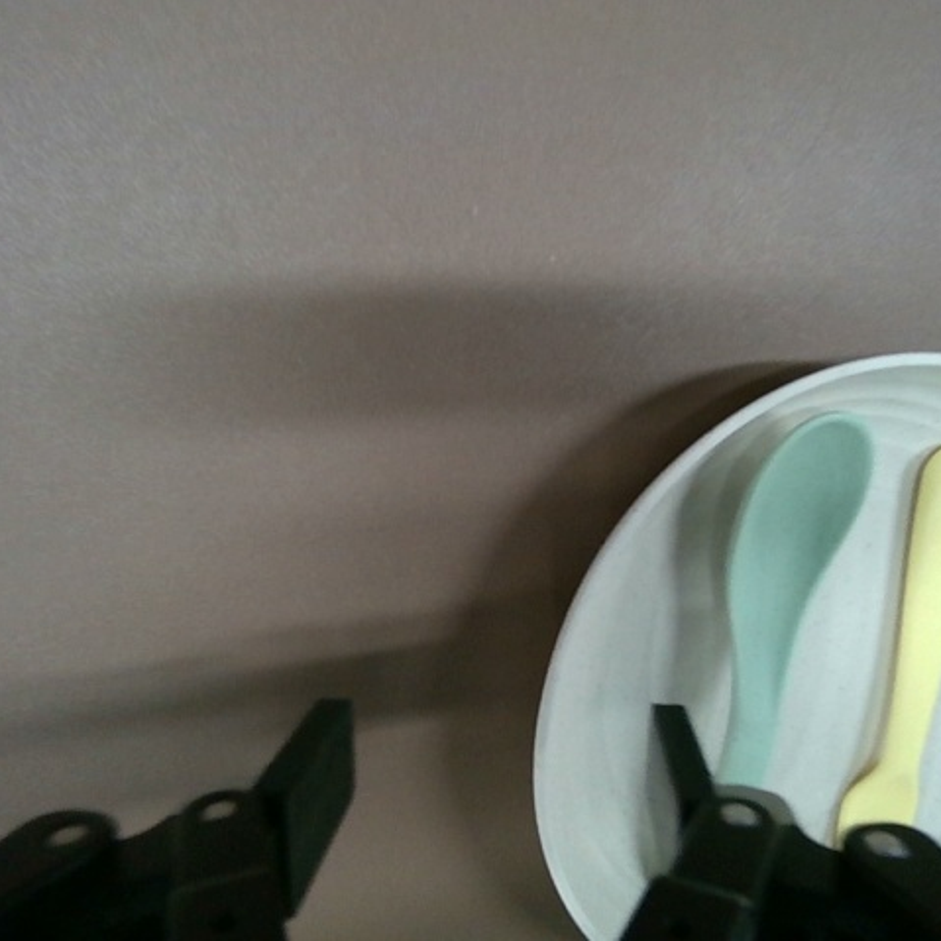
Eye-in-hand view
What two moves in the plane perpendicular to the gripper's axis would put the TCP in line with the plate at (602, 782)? 25mm right / 28mm down.
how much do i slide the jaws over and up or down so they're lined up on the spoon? 75mm right / 34mm up.
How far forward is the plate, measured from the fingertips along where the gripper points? 47mm.
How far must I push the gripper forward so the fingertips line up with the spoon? 45mm.
